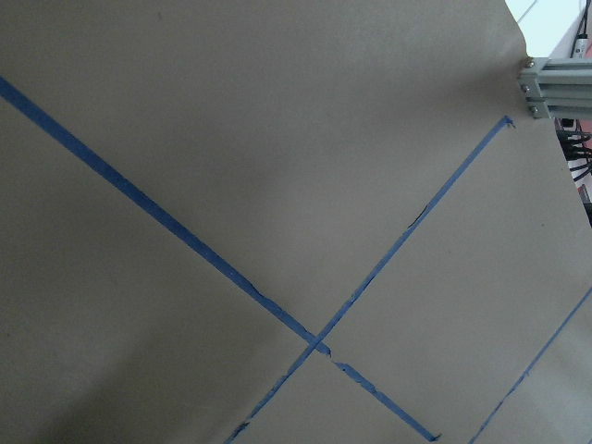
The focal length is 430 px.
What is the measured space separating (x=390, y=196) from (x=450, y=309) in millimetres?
197

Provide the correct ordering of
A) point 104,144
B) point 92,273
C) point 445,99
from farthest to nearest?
point 445,99 > point 92,273 > point 104,144

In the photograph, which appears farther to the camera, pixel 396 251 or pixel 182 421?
pixel 396 251

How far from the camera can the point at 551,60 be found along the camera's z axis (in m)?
0.47

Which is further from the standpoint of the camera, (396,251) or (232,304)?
(396,251)

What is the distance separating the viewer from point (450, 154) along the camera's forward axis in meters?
0.47

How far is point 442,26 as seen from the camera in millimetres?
421

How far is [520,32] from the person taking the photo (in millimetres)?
471

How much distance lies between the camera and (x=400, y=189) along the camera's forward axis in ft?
1.49

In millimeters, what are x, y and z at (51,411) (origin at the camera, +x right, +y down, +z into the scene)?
(-199, 151, 347)

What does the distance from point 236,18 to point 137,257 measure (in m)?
0.20

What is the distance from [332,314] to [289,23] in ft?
0.94

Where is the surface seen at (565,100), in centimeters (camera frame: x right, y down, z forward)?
(29.2, -13.5, 46.4)

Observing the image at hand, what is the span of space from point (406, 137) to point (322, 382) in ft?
0.93

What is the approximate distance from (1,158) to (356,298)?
1.129 ft

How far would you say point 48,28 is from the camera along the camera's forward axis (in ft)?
0.91

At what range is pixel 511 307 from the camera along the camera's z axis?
0.62m

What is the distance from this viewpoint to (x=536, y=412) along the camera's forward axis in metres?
0.74

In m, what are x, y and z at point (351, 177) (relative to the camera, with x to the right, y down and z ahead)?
(0.054, -0.046, 0.422)

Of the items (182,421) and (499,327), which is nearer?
(182,421)

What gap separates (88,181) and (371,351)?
35.6 centimetres

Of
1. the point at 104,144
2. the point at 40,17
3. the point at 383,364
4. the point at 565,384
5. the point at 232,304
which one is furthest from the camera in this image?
the point at 565,384

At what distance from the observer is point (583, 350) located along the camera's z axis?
76.3 centimetres
